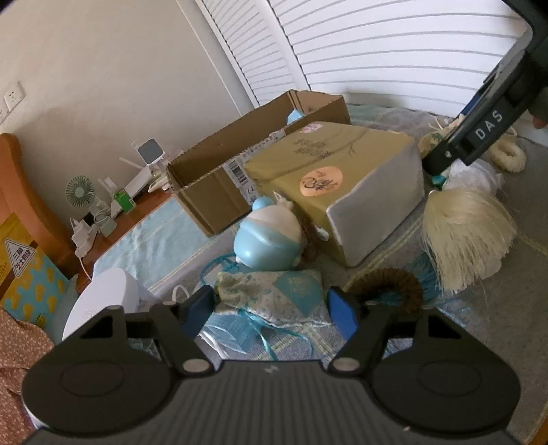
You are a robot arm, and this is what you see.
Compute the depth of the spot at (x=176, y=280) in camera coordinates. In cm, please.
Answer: It's 25.8 centimeters away.
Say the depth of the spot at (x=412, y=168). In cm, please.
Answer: Close to 16.3 centimeters.
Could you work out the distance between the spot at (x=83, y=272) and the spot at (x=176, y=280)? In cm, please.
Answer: Best guess: 54.6 centimeters.
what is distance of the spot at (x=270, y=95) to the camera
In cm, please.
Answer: That's 76.7 centimeters.
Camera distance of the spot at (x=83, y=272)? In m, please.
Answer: It's 0.579 meters away.
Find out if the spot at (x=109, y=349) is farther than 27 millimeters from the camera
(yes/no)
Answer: Yes.
